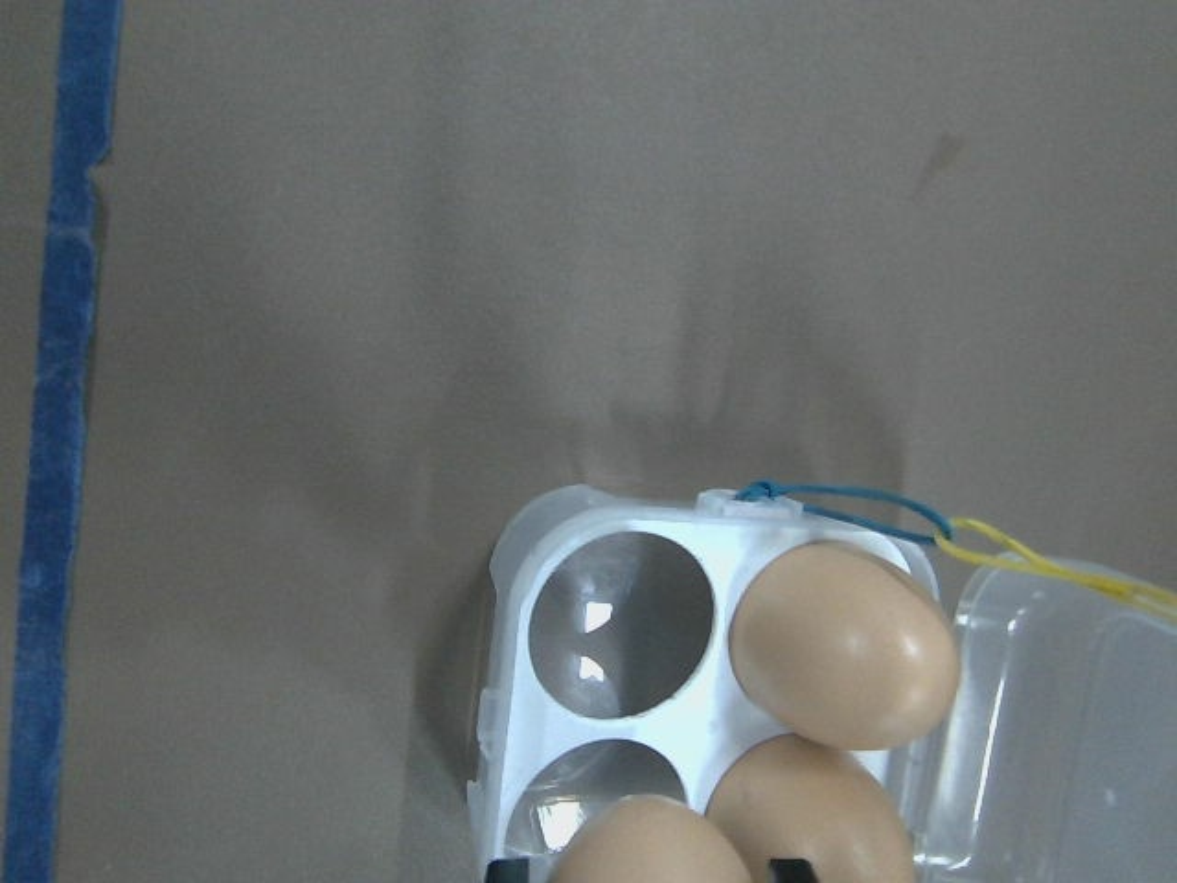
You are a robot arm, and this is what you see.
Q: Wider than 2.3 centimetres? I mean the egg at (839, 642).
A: yes
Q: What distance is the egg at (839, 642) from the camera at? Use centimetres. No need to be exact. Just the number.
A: 17
